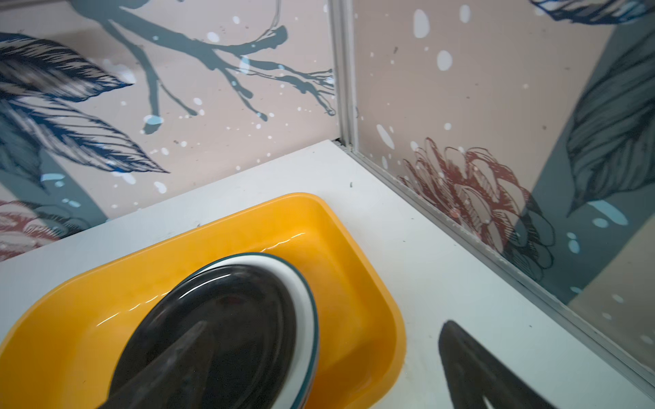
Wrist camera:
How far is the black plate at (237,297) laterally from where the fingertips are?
Left 96mm
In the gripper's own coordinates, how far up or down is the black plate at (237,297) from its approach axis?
Down 106mm
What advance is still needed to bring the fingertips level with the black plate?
113mm
